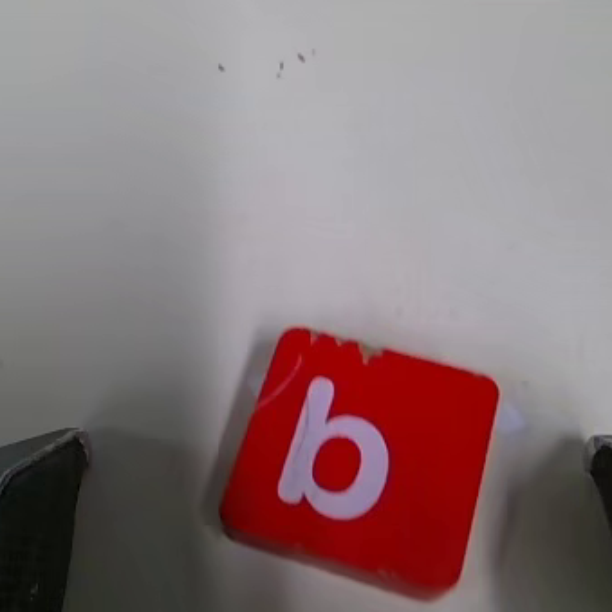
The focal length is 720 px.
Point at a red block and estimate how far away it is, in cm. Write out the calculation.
Position in the image: (356, 473)
Edge pixels: (247, 429), (477, 492)
Apparent size = √((477 - 247)² + (492 - 429)²) = 238 px
True size ≈ 3.2 cm
Depth = focal length × true size / apparent size = 720 × 3.2 / 238 = 9.7 cm
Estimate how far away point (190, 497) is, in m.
0.103
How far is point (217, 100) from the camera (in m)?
0.135
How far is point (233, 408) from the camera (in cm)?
10.7
